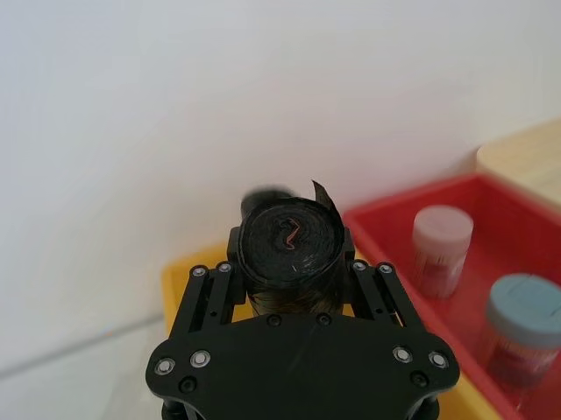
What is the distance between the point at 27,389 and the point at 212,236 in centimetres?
22.3

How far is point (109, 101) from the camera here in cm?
24.5

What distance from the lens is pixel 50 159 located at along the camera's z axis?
0.806ft

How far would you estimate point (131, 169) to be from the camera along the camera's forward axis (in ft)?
0.898

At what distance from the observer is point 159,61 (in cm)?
24.9

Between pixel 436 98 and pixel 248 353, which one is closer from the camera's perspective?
pixel 248 353

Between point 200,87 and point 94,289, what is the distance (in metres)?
0.208

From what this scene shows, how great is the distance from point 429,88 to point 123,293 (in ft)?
1.253

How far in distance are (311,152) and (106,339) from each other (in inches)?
11.38

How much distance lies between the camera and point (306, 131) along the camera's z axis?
1.078 feet

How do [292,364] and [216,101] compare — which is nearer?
[292,364]

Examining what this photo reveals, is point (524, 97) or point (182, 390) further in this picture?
point (524, 97)

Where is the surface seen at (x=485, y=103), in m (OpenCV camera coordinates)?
(0.252, -0.132, 0.419)

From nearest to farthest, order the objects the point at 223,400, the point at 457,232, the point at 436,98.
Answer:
the point at 223,400
the point at 457,232
the point at 436,98

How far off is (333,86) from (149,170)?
7.13 inches

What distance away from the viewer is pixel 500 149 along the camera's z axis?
0.462 meters

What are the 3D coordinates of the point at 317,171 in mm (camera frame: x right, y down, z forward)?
(39, -41, 355)

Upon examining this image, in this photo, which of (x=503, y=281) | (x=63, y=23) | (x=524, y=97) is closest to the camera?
(x=63, y=23)

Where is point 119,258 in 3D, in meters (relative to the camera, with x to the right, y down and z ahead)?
(-0.146, 0.043, 0.313)

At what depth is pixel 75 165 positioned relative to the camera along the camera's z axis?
0.255 metres

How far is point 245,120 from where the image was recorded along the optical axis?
0.976ft

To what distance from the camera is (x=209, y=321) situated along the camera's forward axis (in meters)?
0.131

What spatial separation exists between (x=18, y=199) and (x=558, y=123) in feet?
2.162
